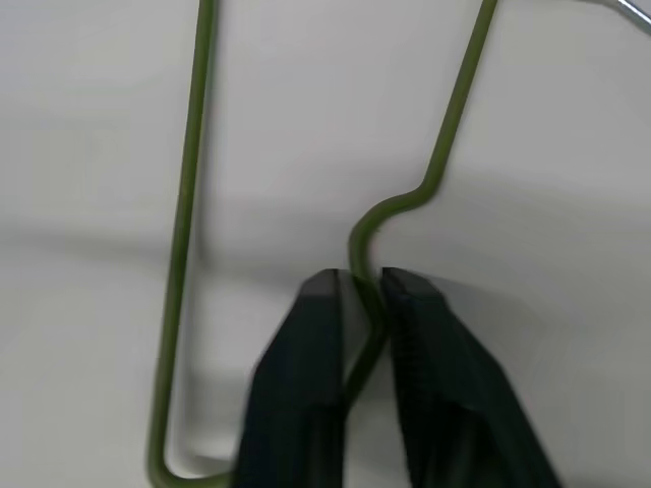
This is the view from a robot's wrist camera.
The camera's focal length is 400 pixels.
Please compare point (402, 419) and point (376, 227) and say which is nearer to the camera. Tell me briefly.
Point (402, 419) is closest.

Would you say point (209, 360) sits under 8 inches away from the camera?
yep

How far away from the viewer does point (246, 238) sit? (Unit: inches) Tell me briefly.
About 4.1 inches.

